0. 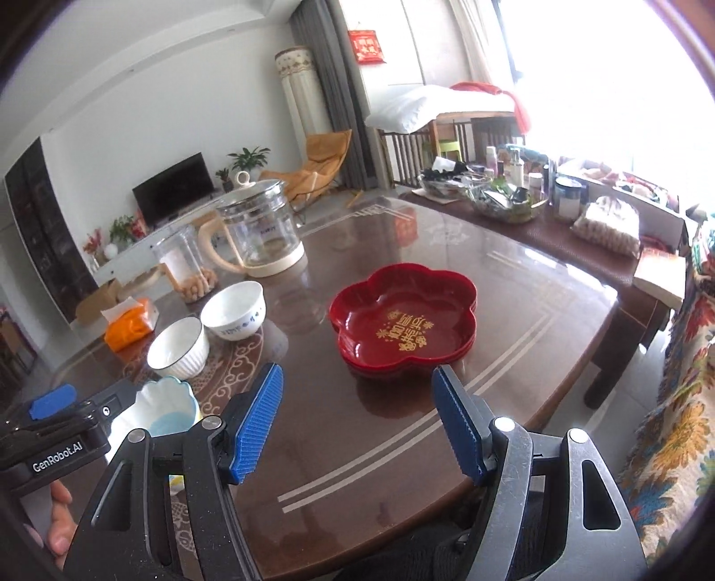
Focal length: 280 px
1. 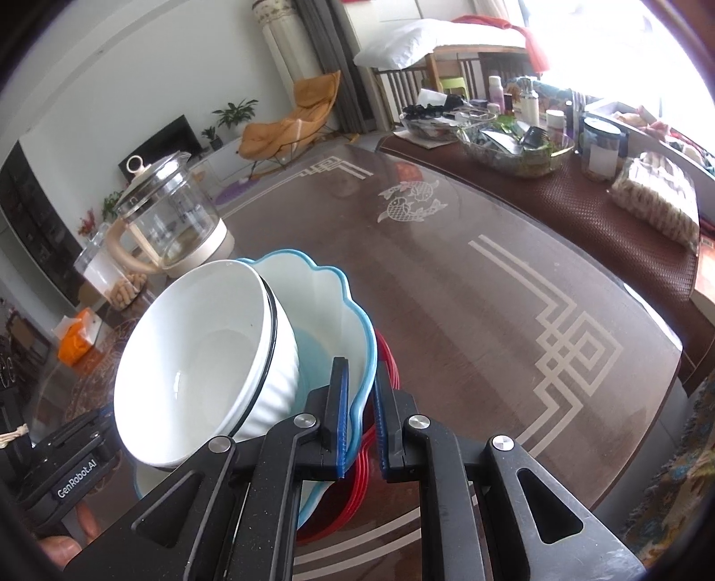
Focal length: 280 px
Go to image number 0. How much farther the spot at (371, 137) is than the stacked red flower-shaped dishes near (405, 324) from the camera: 1.90 m.
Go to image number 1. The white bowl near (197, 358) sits 0.15 m from the camera.
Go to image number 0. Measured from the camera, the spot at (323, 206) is 2.38 m away.
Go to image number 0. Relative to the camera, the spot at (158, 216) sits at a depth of 2.28 m.
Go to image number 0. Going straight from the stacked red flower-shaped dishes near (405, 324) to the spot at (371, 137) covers 2.42 m.
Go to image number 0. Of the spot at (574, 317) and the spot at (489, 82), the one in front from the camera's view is the spot at (574, 317).
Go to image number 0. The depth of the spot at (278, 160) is 2.64 m.
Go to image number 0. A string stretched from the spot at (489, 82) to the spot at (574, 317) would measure 3.14 m.
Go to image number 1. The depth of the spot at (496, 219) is 0.26 m.
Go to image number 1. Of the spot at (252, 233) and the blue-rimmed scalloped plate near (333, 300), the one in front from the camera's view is the blue-rimmed scalloped plate near (333, 300).
